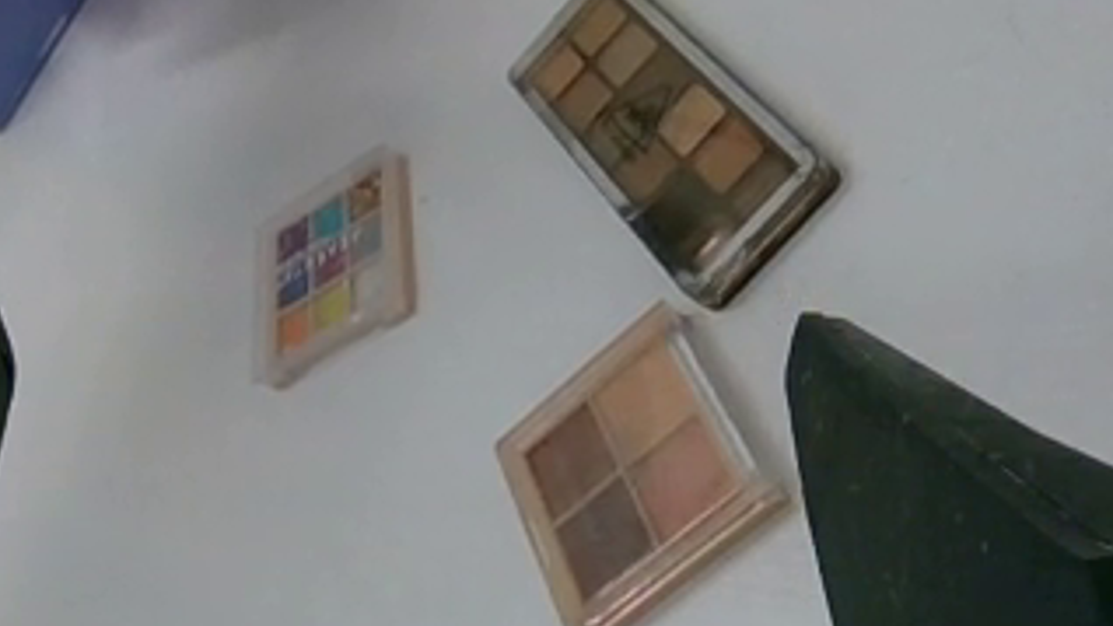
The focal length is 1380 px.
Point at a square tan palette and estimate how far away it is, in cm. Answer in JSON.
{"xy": [635, 480], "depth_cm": 36.2}
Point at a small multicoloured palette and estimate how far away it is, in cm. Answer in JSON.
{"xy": [337, 250], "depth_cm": 50.4}
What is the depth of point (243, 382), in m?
0.519
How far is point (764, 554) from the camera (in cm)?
33.3
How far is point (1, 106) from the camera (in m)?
0.801
